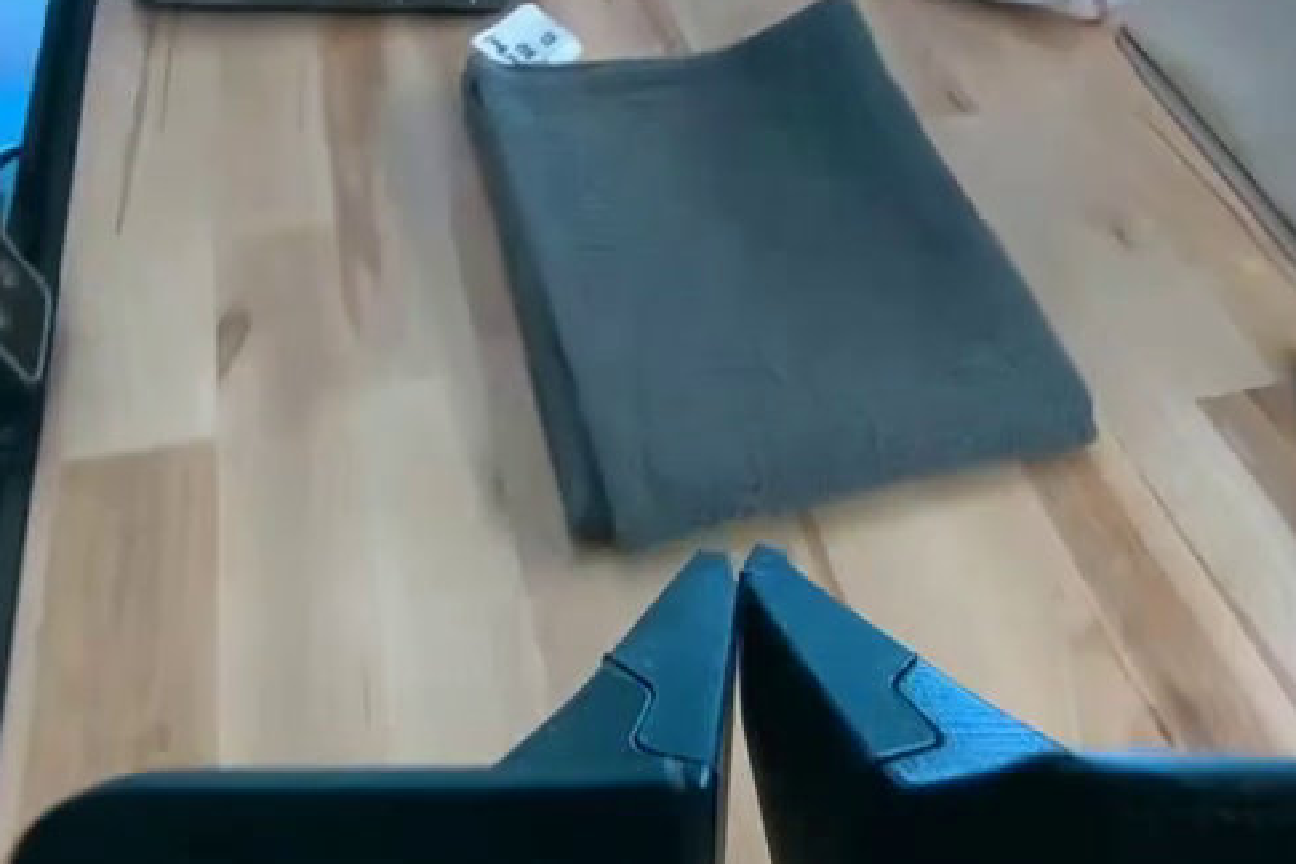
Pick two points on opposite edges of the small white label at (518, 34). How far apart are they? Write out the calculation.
Physical span ≈ 4.5 cm
Endpoints: (478, 34), (572, 34)
Apparent span = 572 - 478 = 94 px
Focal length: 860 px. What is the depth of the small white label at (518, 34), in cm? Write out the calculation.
Distance = focal length · physical span / apparent span = 860 · 4.5 / 94 = 41.2 cm
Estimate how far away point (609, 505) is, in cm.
26.8
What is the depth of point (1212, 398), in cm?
33.4
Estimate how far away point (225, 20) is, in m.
0.408
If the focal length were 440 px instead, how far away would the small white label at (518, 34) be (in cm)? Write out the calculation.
Distance = focal length · physical span / apparent span = 440 · 4.5 / 94 = 21.1 cm
